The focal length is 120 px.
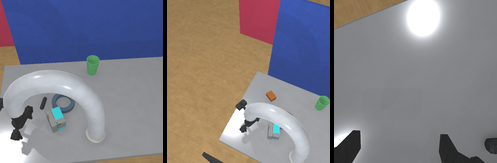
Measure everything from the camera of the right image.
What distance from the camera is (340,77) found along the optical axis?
14.7 cm

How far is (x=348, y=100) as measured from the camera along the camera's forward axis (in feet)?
0.50

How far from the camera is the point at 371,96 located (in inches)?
6.07

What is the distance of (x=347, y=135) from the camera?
0.16 meters

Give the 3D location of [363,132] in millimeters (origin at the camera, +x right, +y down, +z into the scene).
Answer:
(-72, 71, 164)

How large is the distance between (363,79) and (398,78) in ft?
0.14

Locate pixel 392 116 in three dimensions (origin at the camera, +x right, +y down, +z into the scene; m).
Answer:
(-0.032, 0.048, 0.161)

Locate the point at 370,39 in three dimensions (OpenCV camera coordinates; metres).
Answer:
(-0.054, -0.049, 0.140)

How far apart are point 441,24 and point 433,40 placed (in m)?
0.02

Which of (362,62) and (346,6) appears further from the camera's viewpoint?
(346,6)

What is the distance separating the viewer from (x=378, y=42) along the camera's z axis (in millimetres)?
141

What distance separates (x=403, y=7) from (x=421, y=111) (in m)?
0.13

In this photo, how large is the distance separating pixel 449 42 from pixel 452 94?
66 mm

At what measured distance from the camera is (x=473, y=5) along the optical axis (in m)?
0.14

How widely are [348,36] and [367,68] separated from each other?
4.2 centimetres

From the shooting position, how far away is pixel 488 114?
16.7 cm

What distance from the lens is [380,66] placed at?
147mm

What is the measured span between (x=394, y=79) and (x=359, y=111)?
0.07 metres

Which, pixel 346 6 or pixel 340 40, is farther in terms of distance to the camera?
pixel 346 6

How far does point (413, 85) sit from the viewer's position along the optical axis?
0.15 metres
